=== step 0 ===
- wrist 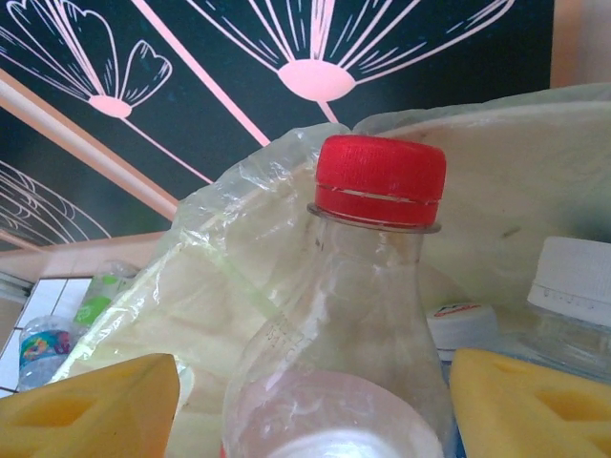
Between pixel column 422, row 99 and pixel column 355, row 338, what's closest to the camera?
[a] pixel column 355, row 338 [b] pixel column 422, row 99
[a] pixel column 355, row 338
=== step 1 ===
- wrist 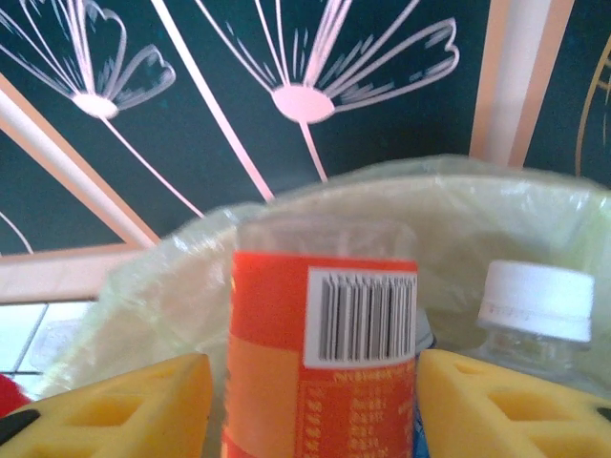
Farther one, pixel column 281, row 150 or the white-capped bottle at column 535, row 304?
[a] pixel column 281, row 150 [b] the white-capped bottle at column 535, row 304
[a] pixel column 281, row 150
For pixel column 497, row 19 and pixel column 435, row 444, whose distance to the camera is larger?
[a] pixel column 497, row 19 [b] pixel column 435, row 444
[a] pixel column 497, row 19
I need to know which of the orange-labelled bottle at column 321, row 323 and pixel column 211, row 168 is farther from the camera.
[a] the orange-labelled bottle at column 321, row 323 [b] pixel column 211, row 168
[b] pixel column 211, row 168
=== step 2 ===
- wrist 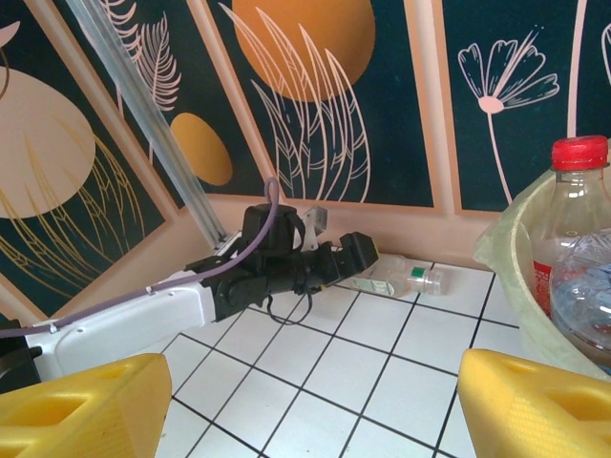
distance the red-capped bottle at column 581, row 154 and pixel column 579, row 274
3 inches
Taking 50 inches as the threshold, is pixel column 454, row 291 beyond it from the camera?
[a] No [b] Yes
[a] No
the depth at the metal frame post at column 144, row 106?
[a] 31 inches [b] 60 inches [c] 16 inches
[a] 31 inches
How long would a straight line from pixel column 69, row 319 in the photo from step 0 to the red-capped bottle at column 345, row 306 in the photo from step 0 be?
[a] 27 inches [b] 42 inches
[a] 27 inches
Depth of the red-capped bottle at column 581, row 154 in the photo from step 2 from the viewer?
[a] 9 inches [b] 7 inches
[a] 9 inches
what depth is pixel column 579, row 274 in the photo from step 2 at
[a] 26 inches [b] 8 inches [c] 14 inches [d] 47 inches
[b] 8 inches
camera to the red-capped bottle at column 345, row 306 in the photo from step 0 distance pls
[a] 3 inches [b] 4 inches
[b] 4 inches
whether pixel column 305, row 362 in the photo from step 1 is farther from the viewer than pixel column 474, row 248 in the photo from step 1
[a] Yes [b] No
[b] No
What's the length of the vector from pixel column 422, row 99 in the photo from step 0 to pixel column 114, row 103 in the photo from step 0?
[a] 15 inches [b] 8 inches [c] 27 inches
[b] 8 inches
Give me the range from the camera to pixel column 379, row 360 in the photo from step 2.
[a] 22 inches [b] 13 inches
[a] 22 inches
